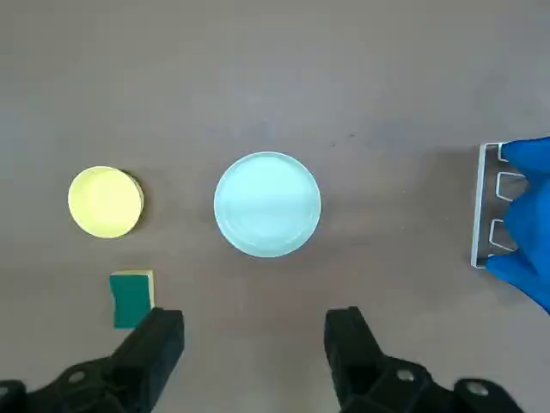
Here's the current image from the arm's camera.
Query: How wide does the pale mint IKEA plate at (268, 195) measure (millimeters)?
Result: approx. 184 millimeters
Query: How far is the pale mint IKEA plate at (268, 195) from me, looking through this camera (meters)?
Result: approx. 0.586 meters
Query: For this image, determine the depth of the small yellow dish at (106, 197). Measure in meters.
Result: approx. 0.579 meters
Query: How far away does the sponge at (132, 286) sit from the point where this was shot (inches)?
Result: approx. 23.4 inches
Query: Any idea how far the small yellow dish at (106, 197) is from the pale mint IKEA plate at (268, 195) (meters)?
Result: approx. 0.284 meters
